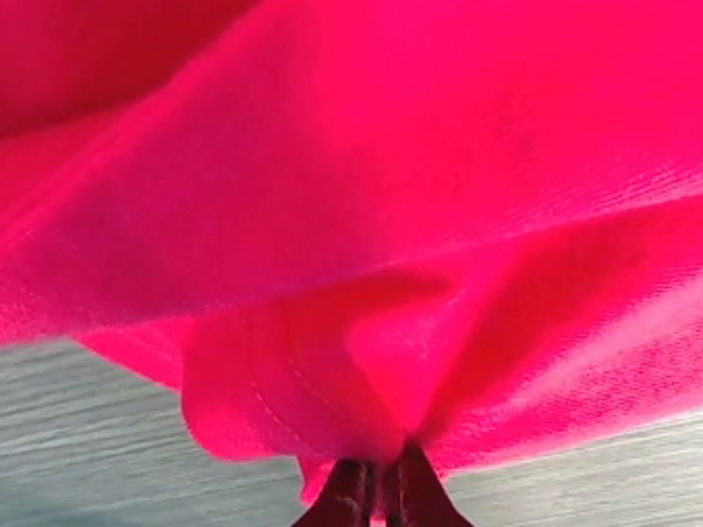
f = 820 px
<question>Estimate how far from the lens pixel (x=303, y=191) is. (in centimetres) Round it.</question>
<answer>Roughly 11 centimetres</answer>
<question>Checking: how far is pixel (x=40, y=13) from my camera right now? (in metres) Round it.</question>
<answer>Roughly 0.11 metres</answer>
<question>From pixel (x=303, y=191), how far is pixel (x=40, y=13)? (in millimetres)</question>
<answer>Roughly 39 millimetres</answer>
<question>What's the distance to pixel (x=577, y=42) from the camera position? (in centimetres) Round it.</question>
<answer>Roughly 10 centimetres</answer>
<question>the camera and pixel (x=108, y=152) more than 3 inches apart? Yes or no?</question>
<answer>Yes</answer>
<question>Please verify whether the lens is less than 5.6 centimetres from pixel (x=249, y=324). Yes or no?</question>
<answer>No</answer>
